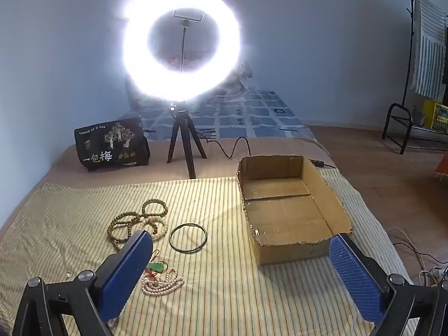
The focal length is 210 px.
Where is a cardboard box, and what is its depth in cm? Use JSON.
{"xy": [294, 215], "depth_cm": 42.4}
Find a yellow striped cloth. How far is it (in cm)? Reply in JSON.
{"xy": [238, 319], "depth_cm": 24.6}
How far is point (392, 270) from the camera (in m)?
0.290
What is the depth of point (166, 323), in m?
0.231
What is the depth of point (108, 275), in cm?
6.4
